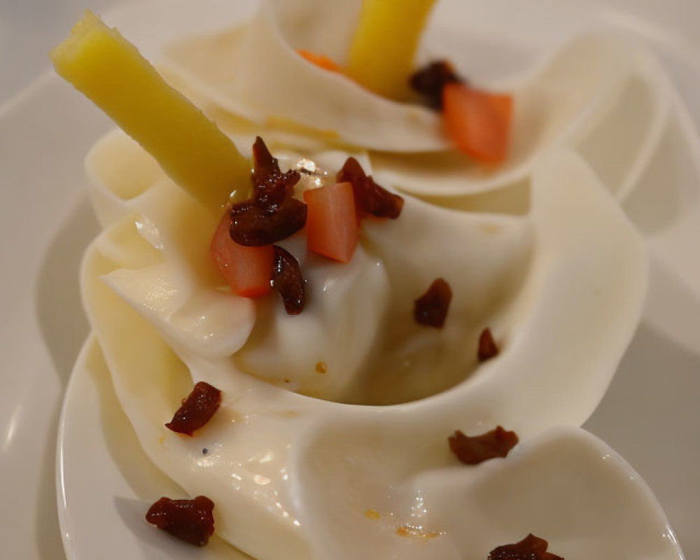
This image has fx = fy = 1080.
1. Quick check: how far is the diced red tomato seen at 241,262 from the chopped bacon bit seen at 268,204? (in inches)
approximately 0.3 inches
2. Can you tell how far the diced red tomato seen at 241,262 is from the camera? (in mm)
approximately 137 millimetres
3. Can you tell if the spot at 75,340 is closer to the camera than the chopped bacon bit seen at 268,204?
no
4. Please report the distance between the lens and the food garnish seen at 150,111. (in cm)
approximately 12.9 centimetres
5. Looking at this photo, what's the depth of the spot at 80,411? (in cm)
approximately 13.7 centimetres
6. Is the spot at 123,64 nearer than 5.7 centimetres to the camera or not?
no
